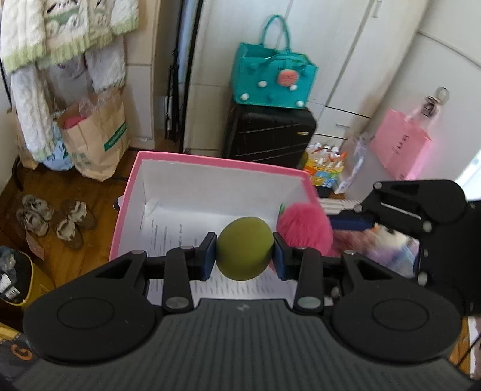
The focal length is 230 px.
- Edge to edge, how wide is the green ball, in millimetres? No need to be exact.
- Approximately 33 mm
